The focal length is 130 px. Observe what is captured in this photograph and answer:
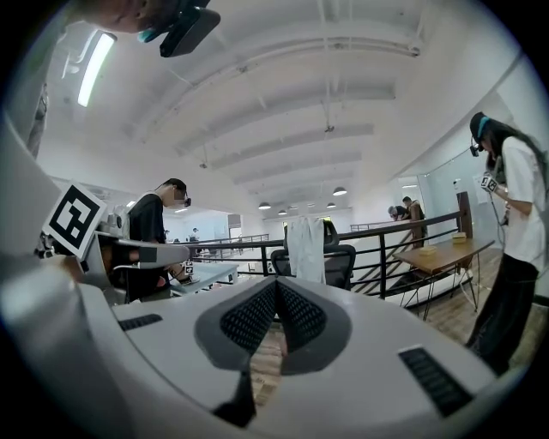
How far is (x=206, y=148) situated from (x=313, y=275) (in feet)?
13.411

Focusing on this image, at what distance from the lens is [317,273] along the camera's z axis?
56.9cm

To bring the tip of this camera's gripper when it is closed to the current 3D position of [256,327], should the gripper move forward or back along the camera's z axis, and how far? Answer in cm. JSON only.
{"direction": "back", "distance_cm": 3.0}

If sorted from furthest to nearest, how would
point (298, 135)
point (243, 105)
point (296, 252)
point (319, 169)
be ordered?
1. point (319, 169)
2. point (298, 135)
3. point (243, 105)
4. point (296, 252)

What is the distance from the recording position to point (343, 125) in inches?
106.79

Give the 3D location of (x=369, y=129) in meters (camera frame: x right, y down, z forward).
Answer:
(2.521, -2.382, 2.664)

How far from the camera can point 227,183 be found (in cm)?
533.3

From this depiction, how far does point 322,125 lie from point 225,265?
3.682 meters

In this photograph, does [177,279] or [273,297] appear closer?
[273,297]

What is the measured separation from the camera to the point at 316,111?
7.690 feet

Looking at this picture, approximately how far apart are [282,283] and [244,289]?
0.096 ft

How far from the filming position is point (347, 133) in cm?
296.0

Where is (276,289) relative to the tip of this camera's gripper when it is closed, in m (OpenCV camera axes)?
(0.007, 0.007, -0.008)

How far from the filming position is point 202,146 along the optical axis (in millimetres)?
3094

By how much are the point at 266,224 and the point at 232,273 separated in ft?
19.957

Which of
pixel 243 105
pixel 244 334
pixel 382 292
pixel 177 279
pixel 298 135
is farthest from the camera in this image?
pixel 298 135

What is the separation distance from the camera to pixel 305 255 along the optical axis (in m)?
0.589

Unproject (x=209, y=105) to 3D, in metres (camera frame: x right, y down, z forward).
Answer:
(-1.325, -2.225, 1.957)

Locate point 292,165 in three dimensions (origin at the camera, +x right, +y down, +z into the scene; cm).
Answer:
(58.5, -189.4, 452.6)

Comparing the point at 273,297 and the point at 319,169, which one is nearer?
the point at 273,297

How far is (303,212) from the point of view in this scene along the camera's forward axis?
278.53 inches

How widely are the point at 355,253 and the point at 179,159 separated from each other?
15.700 ft

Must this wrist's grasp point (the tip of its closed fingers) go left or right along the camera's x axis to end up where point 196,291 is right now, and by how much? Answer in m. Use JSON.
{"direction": "left", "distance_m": 0.632}

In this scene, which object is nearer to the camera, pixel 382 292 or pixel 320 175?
pixel 382 292

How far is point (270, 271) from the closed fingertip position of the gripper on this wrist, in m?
1.620

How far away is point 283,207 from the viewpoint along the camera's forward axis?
728.3 centimetres

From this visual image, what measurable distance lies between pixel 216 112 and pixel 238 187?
12.490 feet
